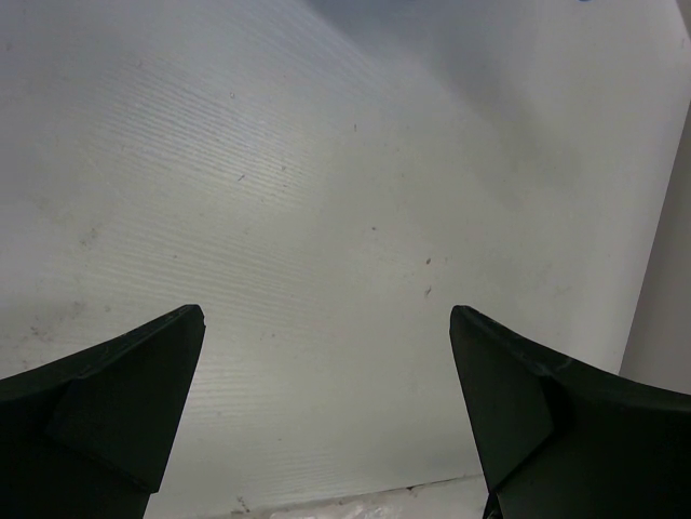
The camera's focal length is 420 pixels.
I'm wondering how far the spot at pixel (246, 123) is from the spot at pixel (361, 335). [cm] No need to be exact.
17 centimetres

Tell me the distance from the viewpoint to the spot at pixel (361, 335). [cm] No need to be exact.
32 centimetres

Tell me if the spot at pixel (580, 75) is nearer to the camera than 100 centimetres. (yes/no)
yes

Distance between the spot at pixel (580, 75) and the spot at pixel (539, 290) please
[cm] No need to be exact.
24 centimetres

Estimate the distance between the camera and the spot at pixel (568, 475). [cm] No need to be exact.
7 centimetres

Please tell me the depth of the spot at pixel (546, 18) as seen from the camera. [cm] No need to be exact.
41 centimetres

